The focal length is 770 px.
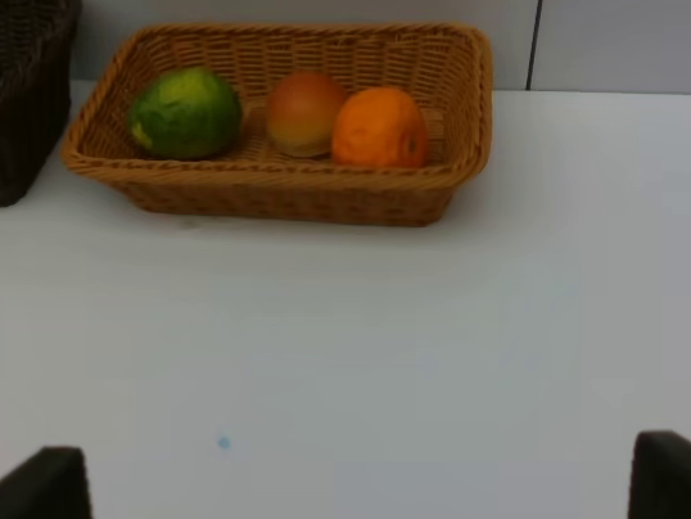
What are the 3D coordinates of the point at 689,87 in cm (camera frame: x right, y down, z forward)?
(29.5, -14.7, 68.3)

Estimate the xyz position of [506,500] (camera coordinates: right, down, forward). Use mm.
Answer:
(86, 128, 413)

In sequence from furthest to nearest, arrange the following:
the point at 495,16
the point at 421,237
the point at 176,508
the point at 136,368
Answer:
1. the point at 495,16
2. the point at 421,237
3. the point at 136,368
4. the point at 176,508

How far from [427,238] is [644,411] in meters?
0.192

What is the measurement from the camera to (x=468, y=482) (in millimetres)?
421

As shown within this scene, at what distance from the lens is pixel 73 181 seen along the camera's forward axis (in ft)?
2.066

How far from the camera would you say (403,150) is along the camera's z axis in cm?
55.4

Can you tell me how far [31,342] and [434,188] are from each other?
28.4 cm

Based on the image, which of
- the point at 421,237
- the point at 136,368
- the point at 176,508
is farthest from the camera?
the point at 421,237

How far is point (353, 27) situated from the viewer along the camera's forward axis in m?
0.648

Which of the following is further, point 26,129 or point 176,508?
point 26,129

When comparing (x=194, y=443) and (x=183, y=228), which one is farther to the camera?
(x=183, y=228)

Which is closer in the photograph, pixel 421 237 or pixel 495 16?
pixel 421 237

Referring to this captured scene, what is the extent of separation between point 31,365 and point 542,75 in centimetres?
48.0

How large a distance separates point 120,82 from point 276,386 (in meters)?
0.293

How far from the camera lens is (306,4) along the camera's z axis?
0.668 meters

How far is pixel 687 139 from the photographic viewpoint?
25.34 inches

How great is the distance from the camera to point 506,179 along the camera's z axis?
615 mm

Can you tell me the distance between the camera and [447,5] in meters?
0.654

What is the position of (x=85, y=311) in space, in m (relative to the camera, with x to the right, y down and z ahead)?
(-0.177, 0.035, 0.524)

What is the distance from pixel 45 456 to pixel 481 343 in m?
0.405

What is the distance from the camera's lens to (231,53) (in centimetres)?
67.3

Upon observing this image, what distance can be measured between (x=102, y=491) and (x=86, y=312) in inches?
5.55
